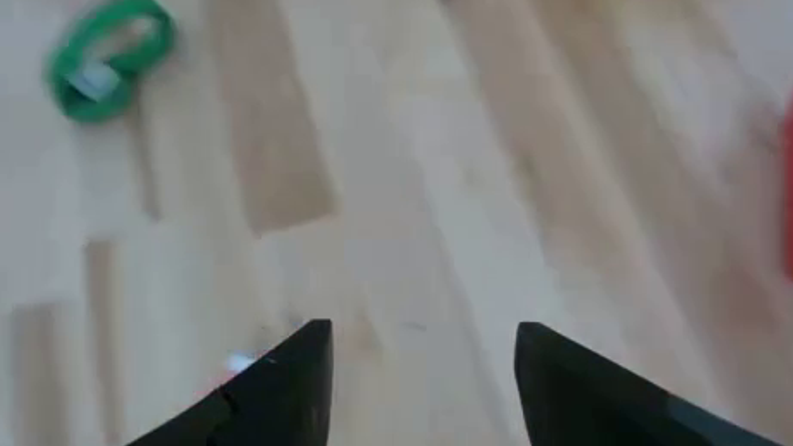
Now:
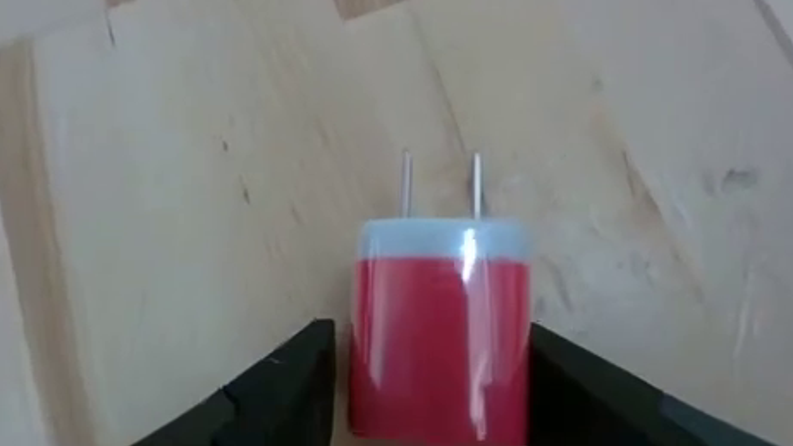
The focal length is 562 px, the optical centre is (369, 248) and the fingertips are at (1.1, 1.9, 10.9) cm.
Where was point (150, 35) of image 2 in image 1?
[167, 239]
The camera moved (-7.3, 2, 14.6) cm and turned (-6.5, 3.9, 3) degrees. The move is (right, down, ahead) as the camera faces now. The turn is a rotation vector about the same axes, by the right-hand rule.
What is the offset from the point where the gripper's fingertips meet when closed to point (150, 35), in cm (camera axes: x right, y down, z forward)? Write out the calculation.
In image 1: (167, 239)
Lens distortion: small
With the camera's turn undone = (167, 239) rotated by (6.5, -3.9, -3) degrees = (119, 186)
Shift in y = 186 − 35 = 151 px
Pixels from centre = 186 − 248 = -62 px
Depth = (focal length × move down − pixels from centre × move ahead) ÷ shift = (562 × 2 − (-62) × 14.6) ÷ 151 = (1124 − (-905.2)) ÷ 151 = 2029.2 ÷ 151 = 13.4 cm
Right of the camera = (x − centre x) × depth ÷ focal length = (150 − 369) × 13.4 ÷ 562 = -5.2 cm
Down from the camera = (y − centre y) × depth ÷ focal length = (35 − 248) × 13.4 ÷ 562 = -5.1 cm
Offset = (right, down, depth) − fingertips = (-5.2, -5.1, 13.4) − (1.1, 1.9, 10.9) = (-6.3, -7.0, 2.5) cm
If I closed now, would that point be between the fingertips? no
